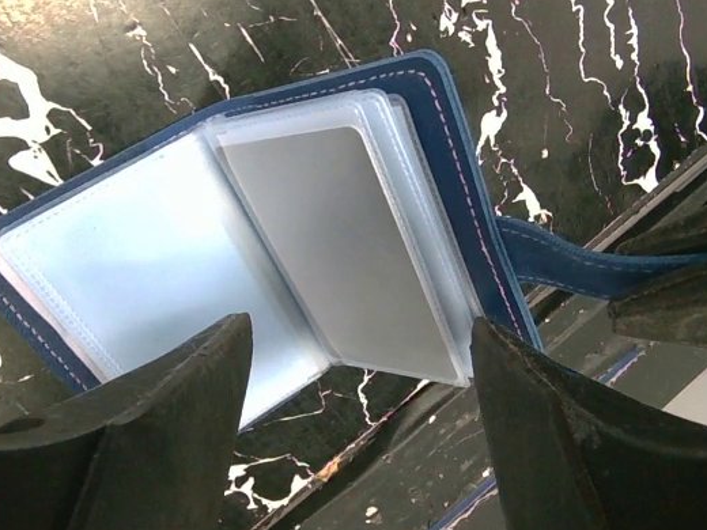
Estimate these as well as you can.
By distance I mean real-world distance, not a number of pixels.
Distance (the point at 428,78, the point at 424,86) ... 0.002m
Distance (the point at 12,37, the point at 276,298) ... 0.101m
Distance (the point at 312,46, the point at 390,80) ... 0.064m
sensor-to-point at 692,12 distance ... 0.217m
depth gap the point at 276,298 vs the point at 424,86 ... 0.072m
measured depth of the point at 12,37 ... 0.135m
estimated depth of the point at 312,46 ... 0.163m
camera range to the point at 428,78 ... 0.106m
